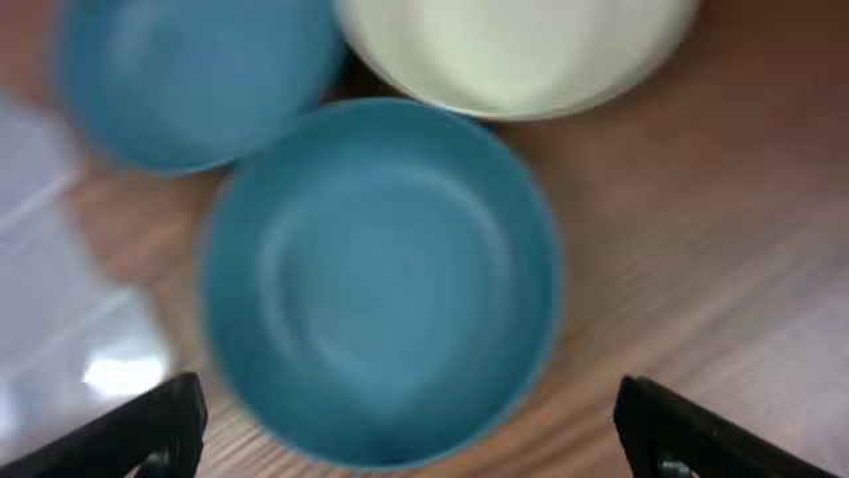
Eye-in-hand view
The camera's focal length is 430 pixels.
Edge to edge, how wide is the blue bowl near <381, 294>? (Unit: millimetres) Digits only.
209
